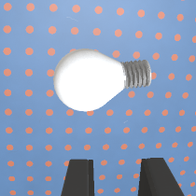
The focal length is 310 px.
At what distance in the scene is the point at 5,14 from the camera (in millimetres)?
267

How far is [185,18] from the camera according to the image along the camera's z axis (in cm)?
29.9

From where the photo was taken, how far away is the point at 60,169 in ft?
1.12

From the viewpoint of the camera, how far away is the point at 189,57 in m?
0.32

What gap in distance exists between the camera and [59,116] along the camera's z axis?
31.6 cm

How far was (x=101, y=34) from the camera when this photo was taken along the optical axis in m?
0.29

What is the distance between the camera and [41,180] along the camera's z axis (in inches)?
13.49
